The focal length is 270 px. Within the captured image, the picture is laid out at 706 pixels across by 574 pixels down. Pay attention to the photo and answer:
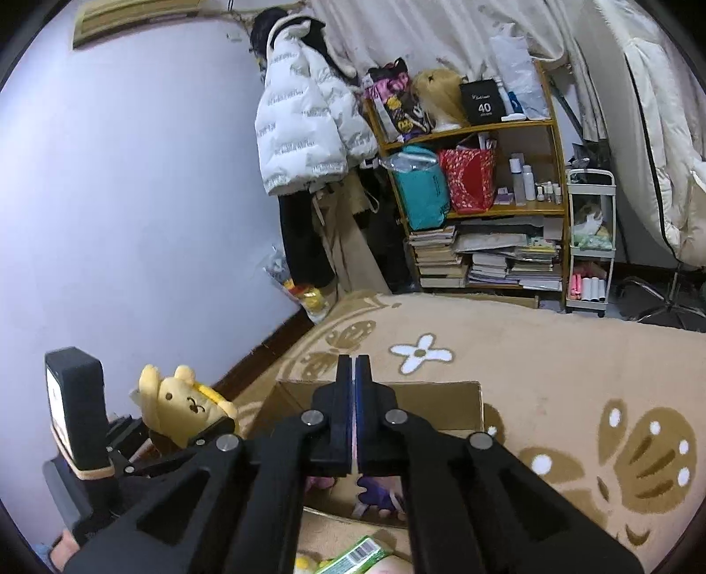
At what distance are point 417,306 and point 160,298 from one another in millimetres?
1008

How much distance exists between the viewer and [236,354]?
1224 millimetres

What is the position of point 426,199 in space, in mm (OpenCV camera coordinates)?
(283, -352, 961)

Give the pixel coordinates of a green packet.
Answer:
(358,556)

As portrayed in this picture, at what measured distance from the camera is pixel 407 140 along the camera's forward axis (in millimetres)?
905

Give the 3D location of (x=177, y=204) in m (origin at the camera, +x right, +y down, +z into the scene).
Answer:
(-0.746, -0.379, 0.944)

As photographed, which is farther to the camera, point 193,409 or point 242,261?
point 242,261

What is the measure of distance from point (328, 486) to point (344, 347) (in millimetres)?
308

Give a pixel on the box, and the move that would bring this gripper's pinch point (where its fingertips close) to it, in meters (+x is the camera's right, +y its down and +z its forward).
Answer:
[441,397], offset (0.088, 0.068, 0.118)

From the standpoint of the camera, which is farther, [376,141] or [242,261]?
[242,261]

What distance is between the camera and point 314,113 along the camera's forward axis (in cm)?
76.3

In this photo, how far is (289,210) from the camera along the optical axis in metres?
1.067

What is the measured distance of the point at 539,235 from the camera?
0.888m

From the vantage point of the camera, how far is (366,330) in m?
0.567

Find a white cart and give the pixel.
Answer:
(589, 247)

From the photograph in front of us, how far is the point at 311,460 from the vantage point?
2.62 inches

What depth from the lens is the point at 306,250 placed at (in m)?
1.125

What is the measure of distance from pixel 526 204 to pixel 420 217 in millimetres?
438

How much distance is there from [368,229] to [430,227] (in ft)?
0.947

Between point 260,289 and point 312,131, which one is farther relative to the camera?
point 260,289
